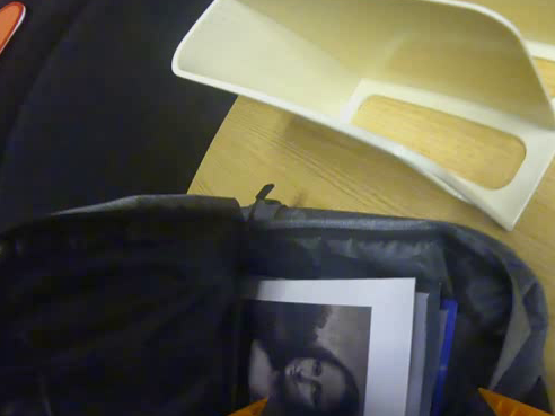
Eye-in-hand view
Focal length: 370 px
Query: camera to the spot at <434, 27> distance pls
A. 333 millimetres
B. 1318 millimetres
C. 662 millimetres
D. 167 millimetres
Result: D
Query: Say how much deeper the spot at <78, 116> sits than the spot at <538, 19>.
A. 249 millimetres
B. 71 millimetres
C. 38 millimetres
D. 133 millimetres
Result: A
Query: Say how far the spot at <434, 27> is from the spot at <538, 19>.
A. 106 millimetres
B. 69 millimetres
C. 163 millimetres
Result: A
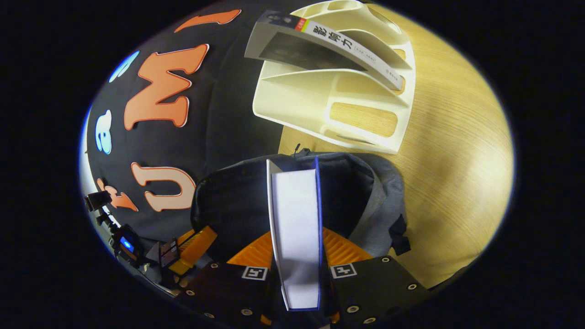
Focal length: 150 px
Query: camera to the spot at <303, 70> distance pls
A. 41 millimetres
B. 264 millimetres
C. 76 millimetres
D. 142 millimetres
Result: B
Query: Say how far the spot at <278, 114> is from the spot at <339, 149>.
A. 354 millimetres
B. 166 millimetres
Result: B
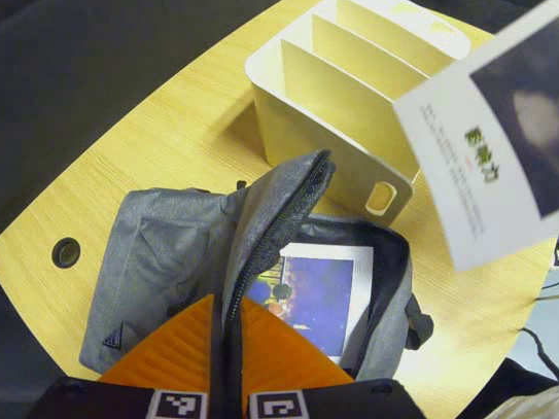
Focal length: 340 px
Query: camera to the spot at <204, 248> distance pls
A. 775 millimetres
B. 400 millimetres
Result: B
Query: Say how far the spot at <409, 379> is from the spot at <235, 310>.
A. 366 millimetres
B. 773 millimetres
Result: A
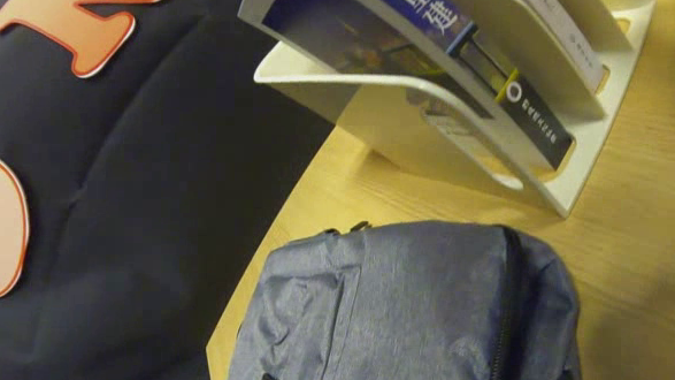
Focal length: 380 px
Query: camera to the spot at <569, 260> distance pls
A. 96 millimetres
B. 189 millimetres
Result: B
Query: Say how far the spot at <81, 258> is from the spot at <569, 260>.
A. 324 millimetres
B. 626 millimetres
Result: B
